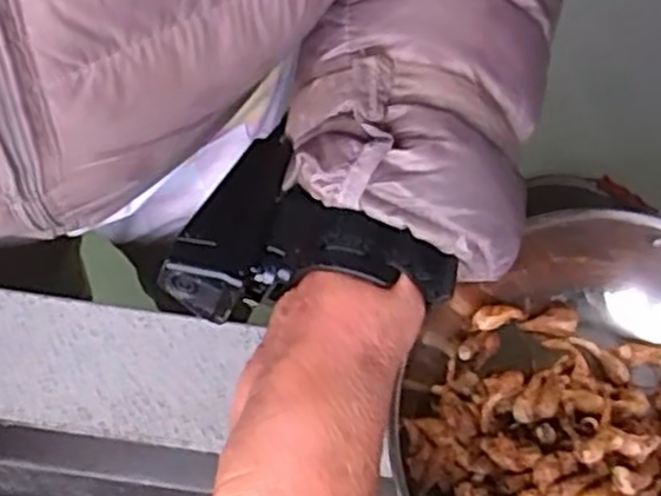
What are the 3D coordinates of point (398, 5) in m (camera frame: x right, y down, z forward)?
(0.022, -0.083, 0.294)

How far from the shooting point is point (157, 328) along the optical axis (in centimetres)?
49.5

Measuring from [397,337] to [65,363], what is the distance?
0.908 ft

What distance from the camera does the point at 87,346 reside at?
484 mm

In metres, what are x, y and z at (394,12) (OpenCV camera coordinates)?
(0.020, -0.080, 0.294)

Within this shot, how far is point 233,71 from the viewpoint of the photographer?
236mm

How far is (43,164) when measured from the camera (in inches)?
9.32

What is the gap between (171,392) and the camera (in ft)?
1.579

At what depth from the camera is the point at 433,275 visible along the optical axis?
0.282m

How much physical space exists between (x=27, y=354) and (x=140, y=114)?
300 mm

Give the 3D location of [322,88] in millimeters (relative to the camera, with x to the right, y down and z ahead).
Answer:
(-4, -57, 304)

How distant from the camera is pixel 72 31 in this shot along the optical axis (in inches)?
7.47

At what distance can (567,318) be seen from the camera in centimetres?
51.7

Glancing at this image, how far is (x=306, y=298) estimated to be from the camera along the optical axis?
27.8 centimetres
